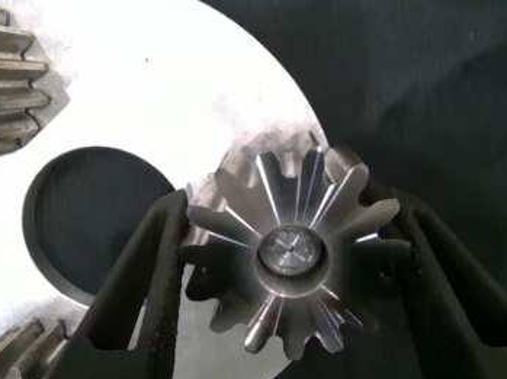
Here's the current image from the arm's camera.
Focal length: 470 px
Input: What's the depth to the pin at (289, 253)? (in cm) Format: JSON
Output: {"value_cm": 9.9}
